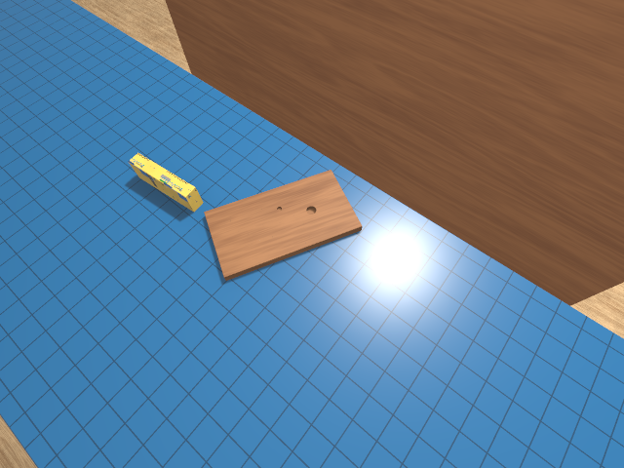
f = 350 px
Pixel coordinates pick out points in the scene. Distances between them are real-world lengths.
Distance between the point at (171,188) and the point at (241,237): 0.131 metres
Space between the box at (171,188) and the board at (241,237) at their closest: 0.021 metres
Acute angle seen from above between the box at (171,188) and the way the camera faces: 55°
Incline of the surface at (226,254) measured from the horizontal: 0°
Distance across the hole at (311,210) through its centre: 0.015 metres
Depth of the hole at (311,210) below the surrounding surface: 0.008 metres
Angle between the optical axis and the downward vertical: 28°
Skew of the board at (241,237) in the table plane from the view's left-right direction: 22°
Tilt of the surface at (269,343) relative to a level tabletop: 0°
